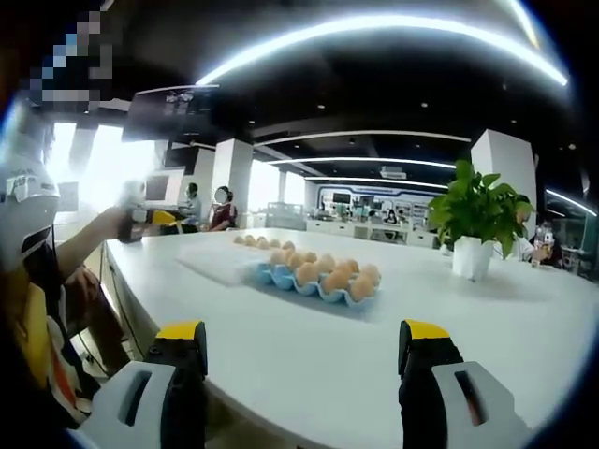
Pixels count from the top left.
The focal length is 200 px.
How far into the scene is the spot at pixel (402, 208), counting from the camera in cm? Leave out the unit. 532
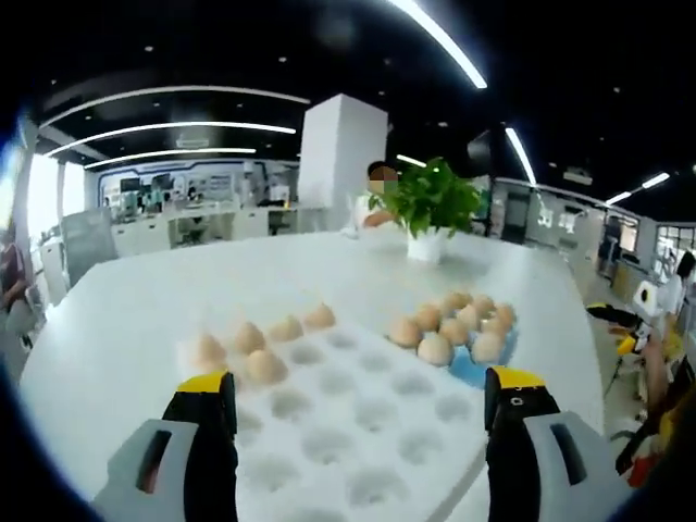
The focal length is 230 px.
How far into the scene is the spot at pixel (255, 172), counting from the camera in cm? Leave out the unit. 539
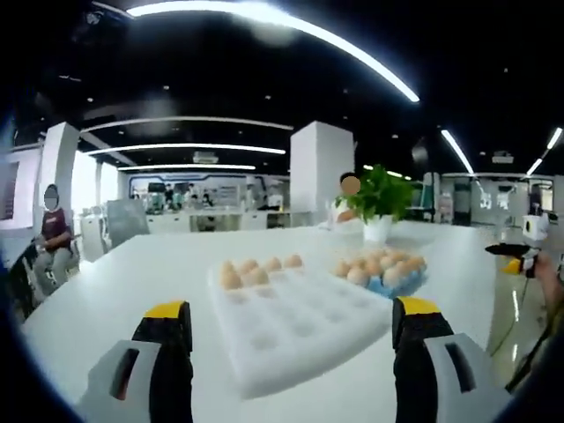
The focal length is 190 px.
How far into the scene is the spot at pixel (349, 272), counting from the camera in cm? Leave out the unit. 34
